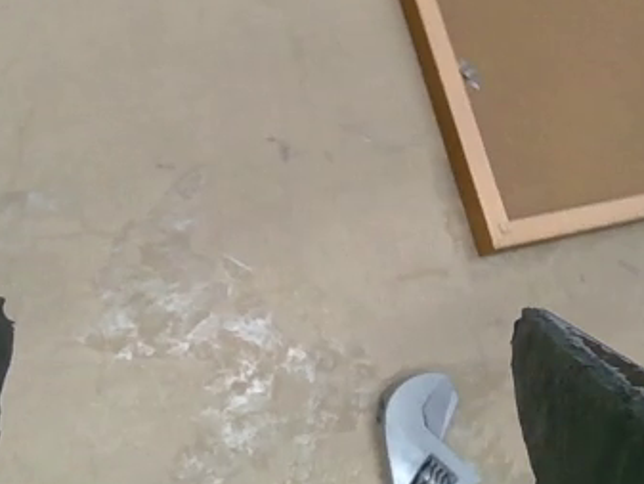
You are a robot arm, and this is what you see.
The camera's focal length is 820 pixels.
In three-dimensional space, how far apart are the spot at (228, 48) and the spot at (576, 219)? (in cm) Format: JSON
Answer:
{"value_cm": 24}
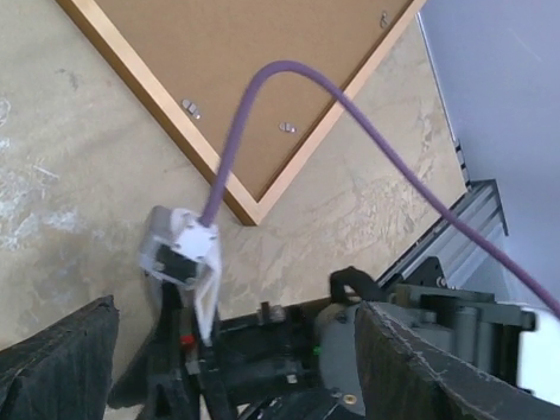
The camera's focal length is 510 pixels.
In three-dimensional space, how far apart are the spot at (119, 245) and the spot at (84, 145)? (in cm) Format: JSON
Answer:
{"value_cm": 8}
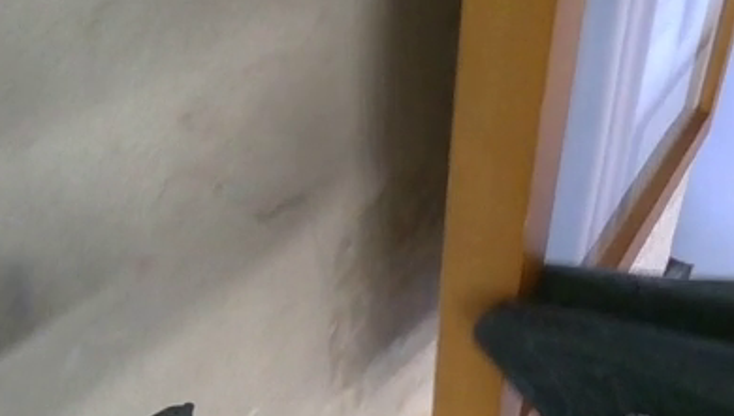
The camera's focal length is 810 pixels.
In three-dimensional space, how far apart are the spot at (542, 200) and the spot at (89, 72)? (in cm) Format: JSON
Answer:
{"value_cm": 10}
